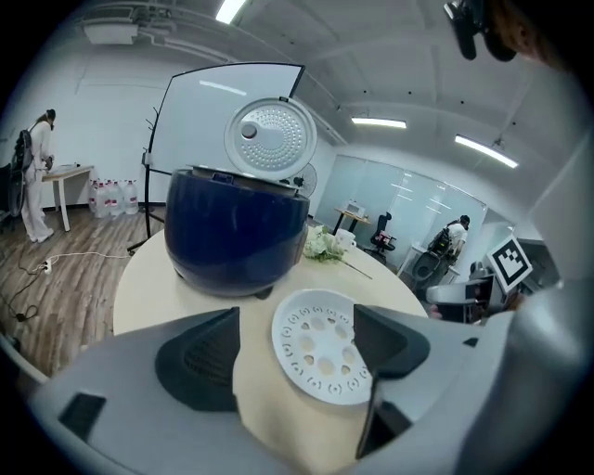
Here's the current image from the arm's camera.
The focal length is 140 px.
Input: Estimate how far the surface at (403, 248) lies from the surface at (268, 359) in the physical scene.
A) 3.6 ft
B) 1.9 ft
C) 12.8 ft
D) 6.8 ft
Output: C
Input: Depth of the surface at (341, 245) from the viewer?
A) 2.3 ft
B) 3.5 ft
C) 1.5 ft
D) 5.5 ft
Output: A
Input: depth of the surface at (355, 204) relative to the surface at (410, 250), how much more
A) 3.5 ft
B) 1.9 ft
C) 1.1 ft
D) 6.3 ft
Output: A
